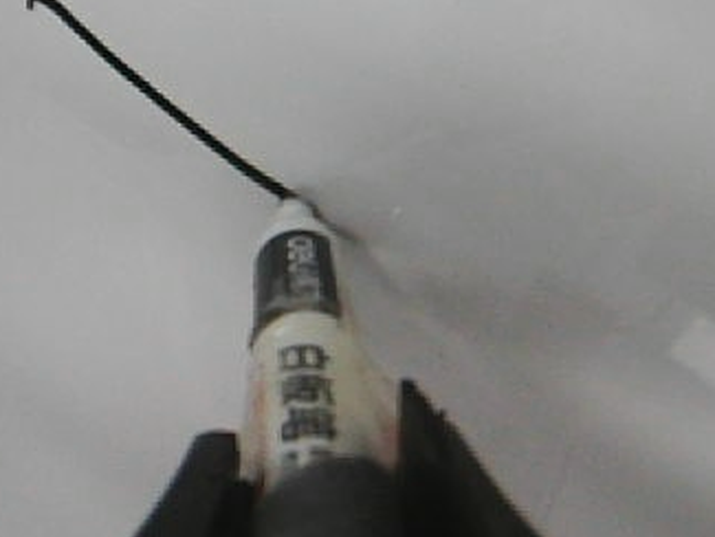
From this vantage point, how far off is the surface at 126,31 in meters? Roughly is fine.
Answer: 0.21 meters
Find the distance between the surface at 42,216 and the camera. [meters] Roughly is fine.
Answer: 0.26 meters
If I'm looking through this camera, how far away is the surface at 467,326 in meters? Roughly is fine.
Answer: 0.20 meters
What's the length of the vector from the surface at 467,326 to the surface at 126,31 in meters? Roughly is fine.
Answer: 0.09 meters
